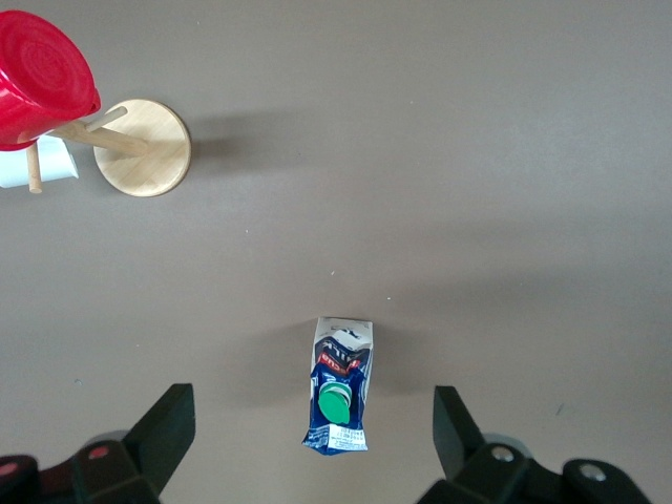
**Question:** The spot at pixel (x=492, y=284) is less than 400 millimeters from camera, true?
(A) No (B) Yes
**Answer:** A

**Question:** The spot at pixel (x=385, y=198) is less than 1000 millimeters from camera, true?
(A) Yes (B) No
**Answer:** A

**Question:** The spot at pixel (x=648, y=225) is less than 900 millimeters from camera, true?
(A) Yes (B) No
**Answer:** A

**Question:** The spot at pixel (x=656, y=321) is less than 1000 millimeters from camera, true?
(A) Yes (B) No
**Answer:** A

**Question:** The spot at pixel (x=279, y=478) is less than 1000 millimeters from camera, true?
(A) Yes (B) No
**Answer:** A

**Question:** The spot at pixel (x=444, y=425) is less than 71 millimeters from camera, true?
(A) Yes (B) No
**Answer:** B

